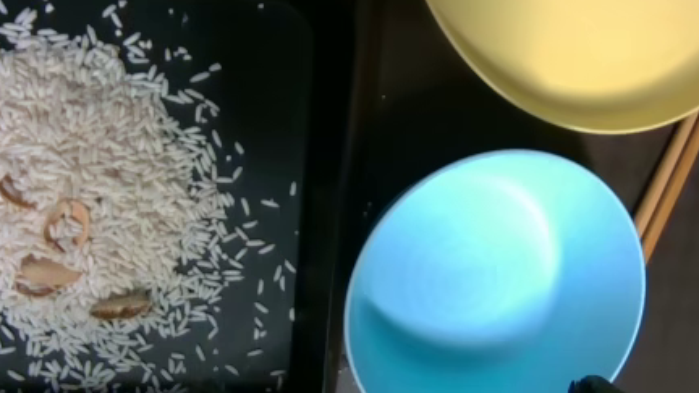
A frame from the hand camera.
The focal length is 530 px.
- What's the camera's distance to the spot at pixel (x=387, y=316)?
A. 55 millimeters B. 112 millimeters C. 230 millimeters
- C.
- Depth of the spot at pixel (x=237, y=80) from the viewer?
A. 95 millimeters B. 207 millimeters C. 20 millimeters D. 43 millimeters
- B.
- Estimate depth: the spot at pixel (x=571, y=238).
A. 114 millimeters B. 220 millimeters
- B.
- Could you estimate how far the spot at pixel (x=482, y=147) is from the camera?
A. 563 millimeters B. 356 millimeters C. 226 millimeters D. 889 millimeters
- C.
